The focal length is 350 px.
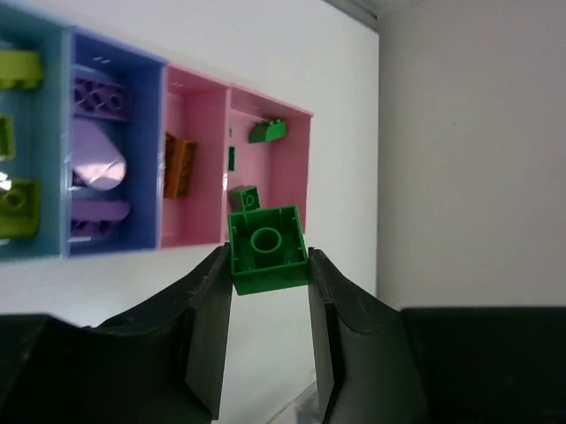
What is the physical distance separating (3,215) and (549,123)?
815 millimetres

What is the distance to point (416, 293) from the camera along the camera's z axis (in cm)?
84.5

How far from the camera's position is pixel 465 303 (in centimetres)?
77.7

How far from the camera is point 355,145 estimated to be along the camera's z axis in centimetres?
71.9

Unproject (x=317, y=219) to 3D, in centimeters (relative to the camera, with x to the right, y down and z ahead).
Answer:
(5.5, 1.3, 62.6)

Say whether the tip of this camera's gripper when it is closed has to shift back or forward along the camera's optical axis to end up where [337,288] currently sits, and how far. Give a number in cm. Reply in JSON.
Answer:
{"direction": "back", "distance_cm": 5.2}

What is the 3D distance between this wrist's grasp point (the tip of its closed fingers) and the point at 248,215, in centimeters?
2.4

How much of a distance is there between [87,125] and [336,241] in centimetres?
49.8

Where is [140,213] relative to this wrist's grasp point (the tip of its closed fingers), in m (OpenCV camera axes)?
(-0.126, -0.018, 0.164)

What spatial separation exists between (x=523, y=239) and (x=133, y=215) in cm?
72.3

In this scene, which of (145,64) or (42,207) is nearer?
(42,207)

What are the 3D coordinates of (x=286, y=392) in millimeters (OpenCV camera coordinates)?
(0, 310, 592)

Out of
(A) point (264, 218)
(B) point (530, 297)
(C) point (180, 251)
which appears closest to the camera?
(A) point (264, 218)

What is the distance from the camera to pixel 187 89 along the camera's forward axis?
0.363 m

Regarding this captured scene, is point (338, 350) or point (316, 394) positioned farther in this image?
point (316, 394)

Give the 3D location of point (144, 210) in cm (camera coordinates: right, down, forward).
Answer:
(-12.7, -0.2, 30.9)

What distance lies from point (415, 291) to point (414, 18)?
0.628m

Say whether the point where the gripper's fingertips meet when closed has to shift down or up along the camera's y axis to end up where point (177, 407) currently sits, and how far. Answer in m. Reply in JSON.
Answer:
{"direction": "down", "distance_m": 0.023}

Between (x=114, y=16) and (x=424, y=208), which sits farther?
(x=424, y=208)

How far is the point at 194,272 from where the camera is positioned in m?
0.114

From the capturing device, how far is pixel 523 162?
0.672m

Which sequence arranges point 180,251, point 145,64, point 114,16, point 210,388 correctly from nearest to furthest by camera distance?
1. point 210,388
2. point 145,64
3. point 114,16
4. point 180,251

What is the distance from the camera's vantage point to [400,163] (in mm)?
824

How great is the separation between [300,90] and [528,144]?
1.512 feet

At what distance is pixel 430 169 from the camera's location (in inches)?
30.85

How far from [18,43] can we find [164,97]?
106 mm

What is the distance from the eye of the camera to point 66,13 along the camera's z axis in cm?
29.7
